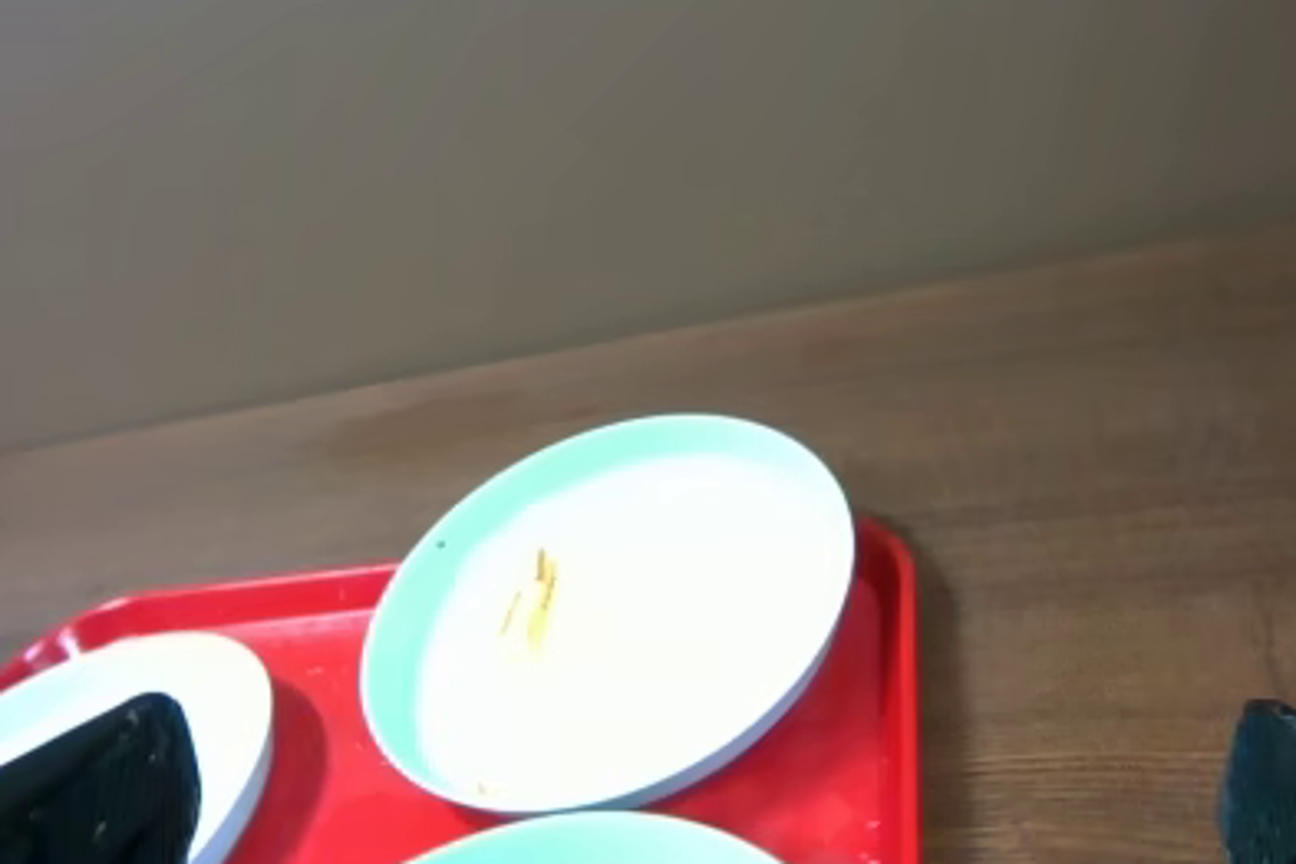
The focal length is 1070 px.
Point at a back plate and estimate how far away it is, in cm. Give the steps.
Position in the image: (615, 605)
Edges: (375, 737), (844, 502)
Size in pixels = sqrt((844 - 375)^2 + (737 - 502)^2) = 525 px
Real size ≈ 17.9 cm
Depth = focal length * real size / size in pixels = 1070 * 17.9 / 525 = 36.5 cm
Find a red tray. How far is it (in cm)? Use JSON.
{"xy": [878, 723], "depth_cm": 32.8}
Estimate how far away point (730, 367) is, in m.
0.575
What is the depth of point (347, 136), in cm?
62.4
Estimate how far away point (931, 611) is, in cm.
36.9
